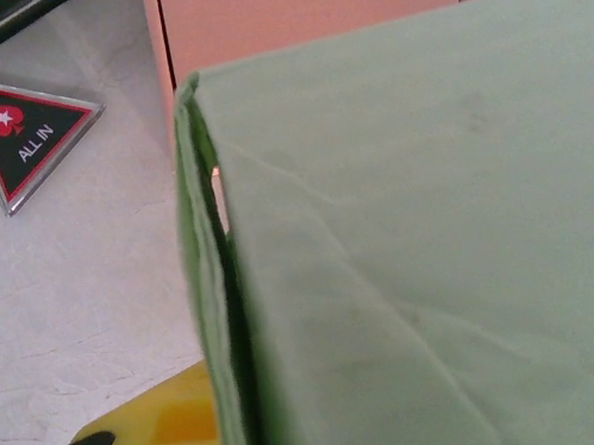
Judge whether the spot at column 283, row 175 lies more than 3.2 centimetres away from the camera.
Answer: Yes.
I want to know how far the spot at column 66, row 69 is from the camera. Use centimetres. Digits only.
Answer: 21.9
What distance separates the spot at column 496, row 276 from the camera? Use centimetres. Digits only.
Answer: 6.8
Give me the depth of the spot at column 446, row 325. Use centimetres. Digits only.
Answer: 6.3
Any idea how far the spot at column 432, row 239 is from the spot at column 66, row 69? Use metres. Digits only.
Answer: 0.214
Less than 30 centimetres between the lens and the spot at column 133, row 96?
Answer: Yes.
